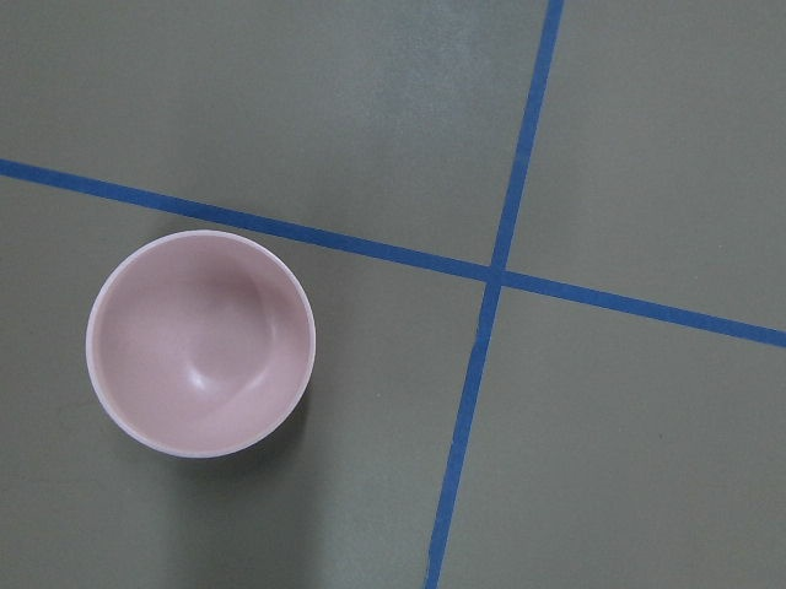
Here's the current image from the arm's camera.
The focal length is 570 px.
Measured across, the bowl comes to 12.2 cm.
From the lens, the bowl is about 36.2 cm away.
